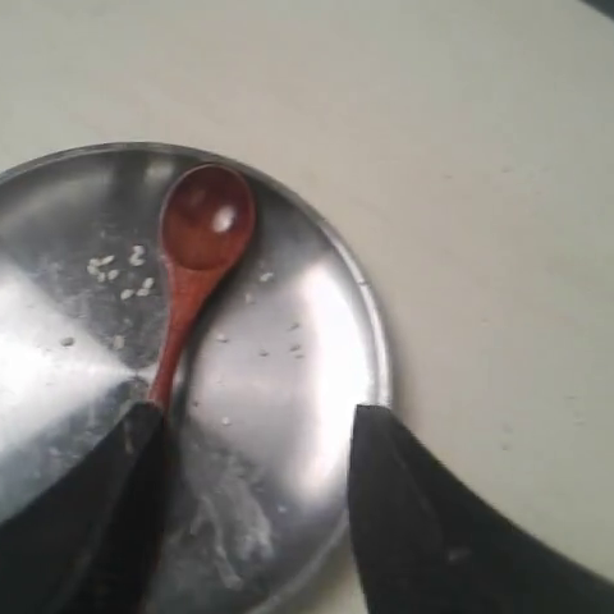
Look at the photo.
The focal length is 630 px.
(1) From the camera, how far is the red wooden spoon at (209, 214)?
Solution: 27.1cm
